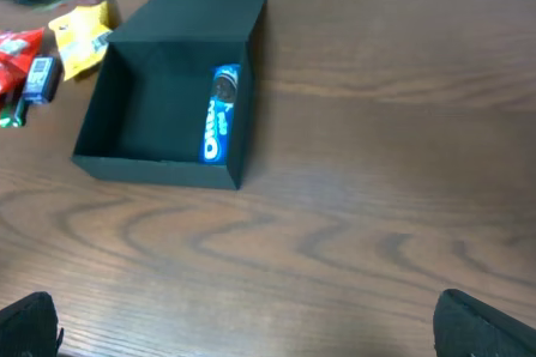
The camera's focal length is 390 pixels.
Prompt: Tell the distance of the fingers tips to the blue packet at pixel (217,131).
Options: 136.8 centimeters | 41.2 centimeters | 75.0 centimeters
Response: 41.2 centimeters

